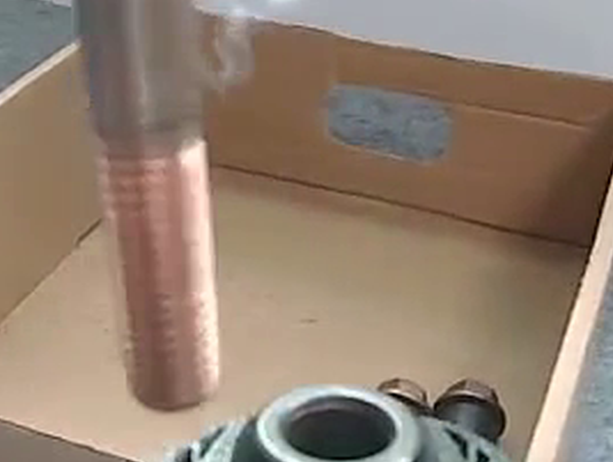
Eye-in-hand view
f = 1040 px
The surface at column 180, row 125 lies at roughly 0.088 metres from the camera.
In this image, the depth of the surface at column 8, row 339 is roughly 0.342 metres.
Comparing how far the surface at column 565, row 309 and the surface at column 382, row 99 are from the camera, the nearer is the surface at column 565, row 309.
Given the surface at column 223, row 182 and the surface at column 28, row 109, the farther one from the lens is the surface at column 223, row 182.
As far as I can tell, the surface at column 497, row 141 is 0.363 metres from the camera.
